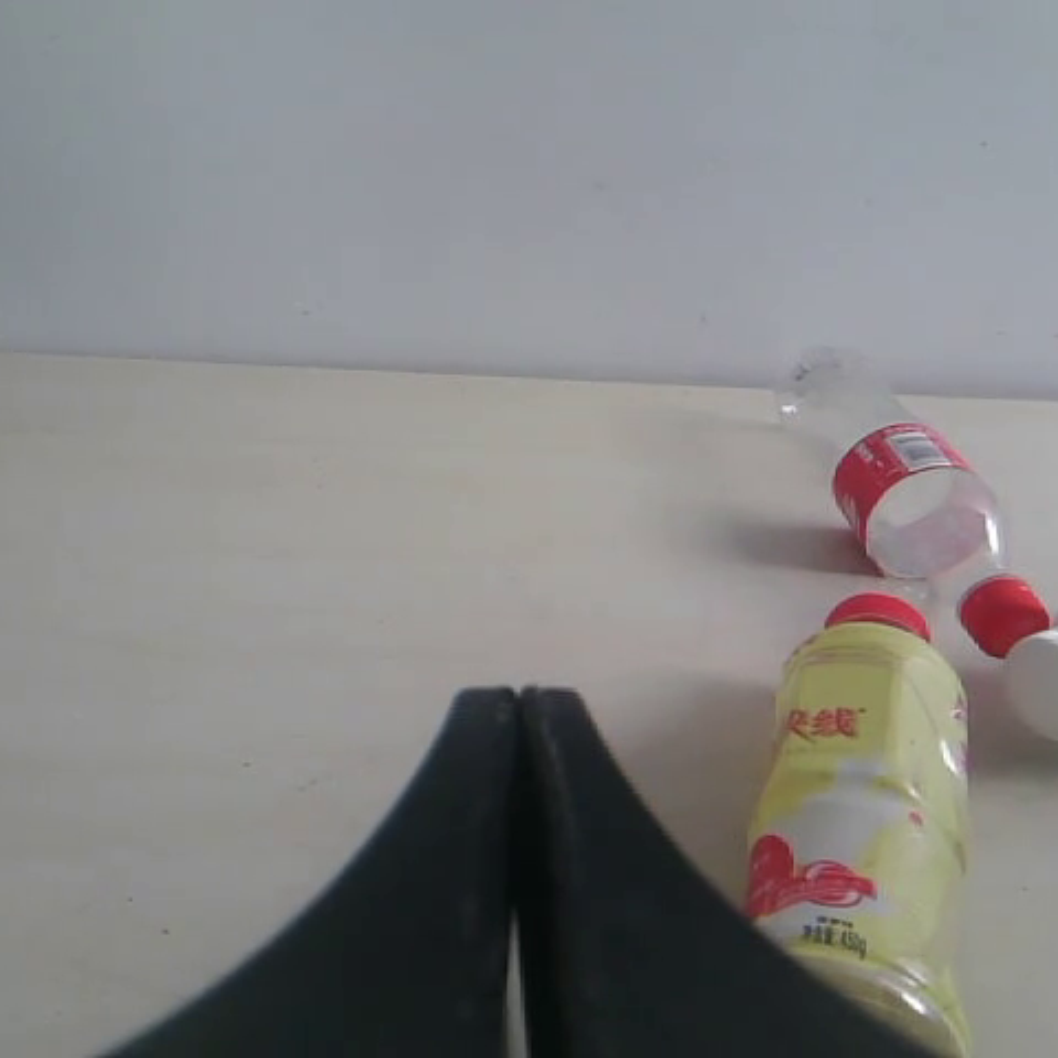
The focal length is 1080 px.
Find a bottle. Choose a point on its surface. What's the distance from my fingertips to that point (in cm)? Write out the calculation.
Where the fingertips would meet: at (531, 769), depth ≈ 12.0 cm
Bottle: at (860, 810), depth ≈ 31.1 cm
Forward = object depth - fingertip depth = 31.1 - 12.0 = 19.1 cm
Right of the fingertips ≈ 9.7 cm
Down from the fingertips ≈ 6.2 cm
Distance = sqrt(forward^2 + right^2 + down^2) = sqrt(19.1^2 + 9.7^2 + 6.2^2) = 22.3 cm
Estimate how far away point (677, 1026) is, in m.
0.061
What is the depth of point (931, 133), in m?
0.656
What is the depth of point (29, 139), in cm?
59.5
